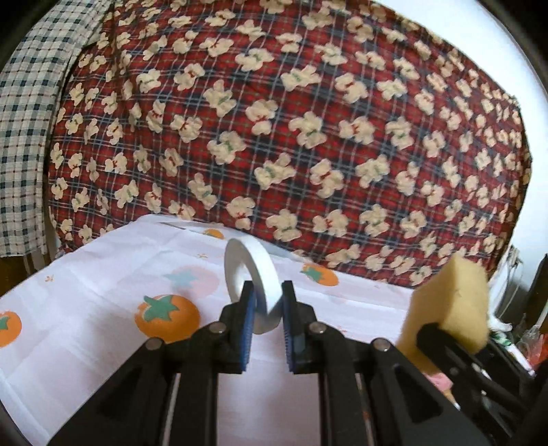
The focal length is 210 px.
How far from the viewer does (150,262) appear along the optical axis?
0.300 meters

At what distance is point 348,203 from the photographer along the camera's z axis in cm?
41.5

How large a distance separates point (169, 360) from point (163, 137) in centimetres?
46.6

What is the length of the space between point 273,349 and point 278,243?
0.897 feet

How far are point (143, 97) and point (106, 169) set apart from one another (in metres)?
0.232

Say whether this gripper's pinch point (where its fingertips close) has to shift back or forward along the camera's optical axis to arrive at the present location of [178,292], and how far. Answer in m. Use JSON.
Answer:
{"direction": "forward", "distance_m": 0.131}

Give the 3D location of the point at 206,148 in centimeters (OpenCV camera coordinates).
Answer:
(-12.7, -17.8, 39.3)

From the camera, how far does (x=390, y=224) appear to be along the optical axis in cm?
42.3

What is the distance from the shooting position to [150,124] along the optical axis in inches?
15.04

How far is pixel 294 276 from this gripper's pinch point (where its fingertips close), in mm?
286

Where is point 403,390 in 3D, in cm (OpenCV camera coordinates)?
(4.6, 5.3, 4.5)

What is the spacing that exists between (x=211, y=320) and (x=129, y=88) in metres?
0.568

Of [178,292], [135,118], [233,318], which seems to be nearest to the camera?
[233,318]

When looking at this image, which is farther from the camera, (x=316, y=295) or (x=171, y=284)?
(x=316, y=295)

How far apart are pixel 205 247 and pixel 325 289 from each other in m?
0.256

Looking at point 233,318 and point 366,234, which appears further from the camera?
point 366,234

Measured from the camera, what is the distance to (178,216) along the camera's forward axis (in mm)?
496

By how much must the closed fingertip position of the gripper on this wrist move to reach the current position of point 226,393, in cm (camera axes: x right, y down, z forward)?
(-3.7, 10.7, 1.5)

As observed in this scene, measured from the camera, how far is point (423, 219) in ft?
1.341

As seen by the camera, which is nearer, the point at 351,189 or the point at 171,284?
the point at 171,284

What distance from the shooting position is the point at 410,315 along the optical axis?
0.117 metres

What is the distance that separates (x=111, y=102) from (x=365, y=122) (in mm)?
680

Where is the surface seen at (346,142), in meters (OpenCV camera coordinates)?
(0.159, -0.187, 0.372)

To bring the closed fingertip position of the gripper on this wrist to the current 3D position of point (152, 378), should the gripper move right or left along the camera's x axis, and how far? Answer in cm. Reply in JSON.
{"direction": "left", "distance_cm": 3.8}

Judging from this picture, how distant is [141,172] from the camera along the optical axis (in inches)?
18.08

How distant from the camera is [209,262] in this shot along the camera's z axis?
36.6 centimetres

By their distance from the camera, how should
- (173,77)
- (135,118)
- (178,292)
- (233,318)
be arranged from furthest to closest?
(135,118), (173,77), (178,292), (233,318)
